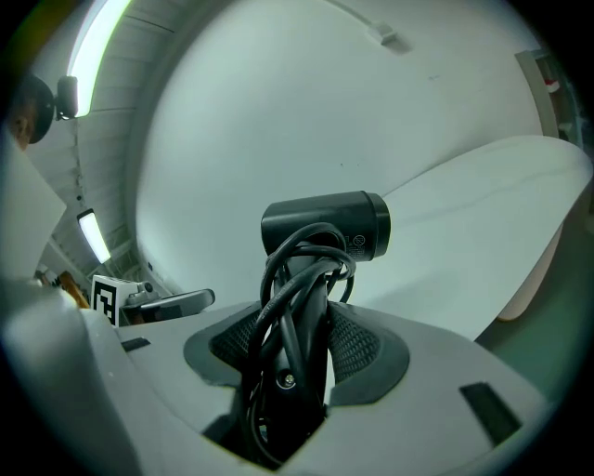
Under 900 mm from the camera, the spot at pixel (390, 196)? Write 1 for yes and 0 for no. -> 1
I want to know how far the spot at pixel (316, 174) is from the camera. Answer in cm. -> roughly 57 cm
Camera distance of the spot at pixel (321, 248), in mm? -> roughly 105 mm
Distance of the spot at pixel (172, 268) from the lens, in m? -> roughly 1.52 m
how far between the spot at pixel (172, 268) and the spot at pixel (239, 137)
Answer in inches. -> roughly 77 in
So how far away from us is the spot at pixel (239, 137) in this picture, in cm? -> roughly 56 cm
